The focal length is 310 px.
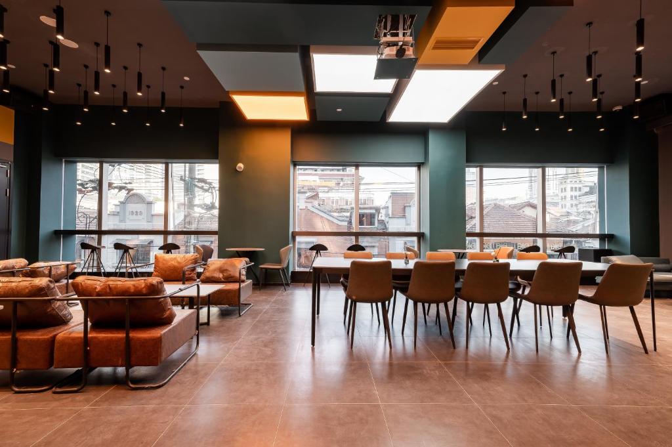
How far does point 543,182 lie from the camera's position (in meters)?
8.26

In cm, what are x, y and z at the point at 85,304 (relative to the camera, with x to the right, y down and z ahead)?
(-194, 63, 243)

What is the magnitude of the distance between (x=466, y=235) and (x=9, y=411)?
7.96 meters

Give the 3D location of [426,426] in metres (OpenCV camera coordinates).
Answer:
(0.58, 1.31, 2.03)

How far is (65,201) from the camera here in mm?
7922

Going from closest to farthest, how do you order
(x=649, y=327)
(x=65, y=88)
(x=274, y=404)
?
(x=274, y=404)
(x=649, y=327)
(x=65, y=88)

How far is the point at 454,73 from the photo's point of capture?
430 cm

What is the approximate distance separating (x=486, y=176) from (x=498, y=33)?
4746mm

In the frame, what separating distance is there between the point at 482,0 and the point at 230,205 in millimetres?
5980

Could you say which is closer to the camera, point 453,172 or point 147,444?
point 147,444

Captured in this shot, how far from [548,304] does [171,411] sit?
364 cm

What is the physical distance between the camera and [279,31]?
395 centimetres

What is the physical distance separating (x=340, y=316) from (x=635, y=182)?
7.83 metres

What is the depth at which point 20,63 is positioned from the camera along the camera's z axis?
5695 mm

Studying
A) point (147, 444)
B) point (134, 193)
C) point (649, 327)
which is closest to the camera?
point (147, 444)

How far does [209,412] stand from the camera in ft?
7.11

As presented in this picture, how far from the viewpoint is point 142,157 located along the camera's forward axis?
775cm

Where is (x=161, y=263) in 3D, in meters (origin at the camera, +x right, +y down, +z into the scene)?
(-2.92, 0.67, 5.24)

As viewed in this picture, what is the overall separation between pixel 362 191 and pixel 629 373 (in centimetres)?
618

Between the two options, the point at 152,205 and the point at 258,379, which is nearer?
the point at 258,379

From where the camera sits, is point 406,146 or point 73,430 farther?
point 406,146

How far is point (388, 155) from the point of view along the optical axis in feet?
25.8

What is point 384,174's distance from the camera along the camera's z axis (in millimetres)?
8289
